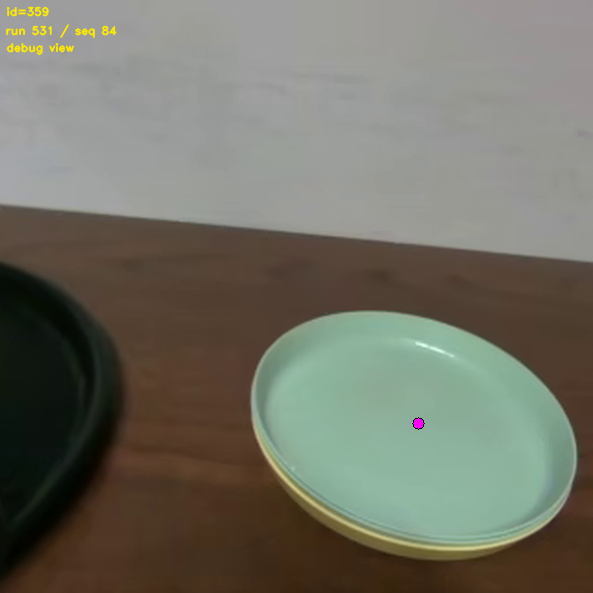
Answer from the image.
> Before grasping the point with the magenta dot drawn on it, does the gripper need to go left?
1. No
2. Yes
1. No
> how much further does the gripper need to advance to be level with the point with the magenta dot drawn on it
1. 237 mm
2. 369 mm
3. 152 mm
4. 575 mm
1. 237 mm
